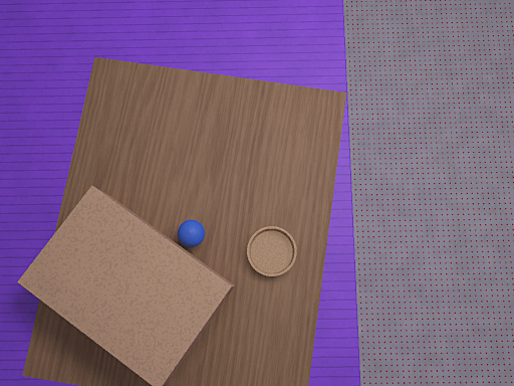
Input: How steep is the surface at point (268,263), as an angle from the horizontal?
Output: 0 degrees
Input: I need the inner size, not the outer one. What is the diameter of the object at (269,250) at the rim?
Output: 71 mm
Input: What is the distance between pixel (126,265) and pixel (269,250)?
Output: 221 mm
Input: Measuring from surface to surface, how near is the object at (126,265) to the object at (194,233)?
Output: 5 mm
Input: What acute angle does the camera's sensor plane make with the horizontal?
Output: 10 degrees
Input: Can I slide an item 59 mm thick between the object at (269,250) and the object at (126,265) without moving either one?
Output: nope
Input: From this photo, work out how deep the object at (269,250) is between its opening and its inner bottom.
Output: 13 mm
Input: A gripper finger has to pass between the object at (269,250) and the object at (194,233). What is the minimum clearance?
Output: 69 mm
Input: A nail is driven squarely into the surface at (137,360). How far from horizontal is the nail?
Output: 90 degrees
